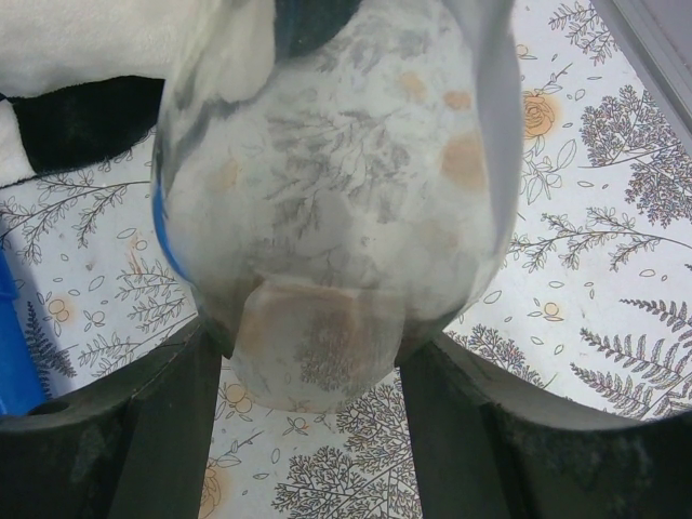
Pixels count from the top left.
whats closer to the camera point (500, 399) or point (332, 474)
Reply in plain English.
Point (500, 399), I think.
Find the distance between point (466, 239) and the camera. I need it in inches. Reply in plain English.
3.5in, roughly.
Is point (690, 369) farther from the camera than point (174, 347)?
yes
I want to know how far point (104, 146) is from the camera. I need it in inches. Reply in plain English.
Maybe 10.0in.
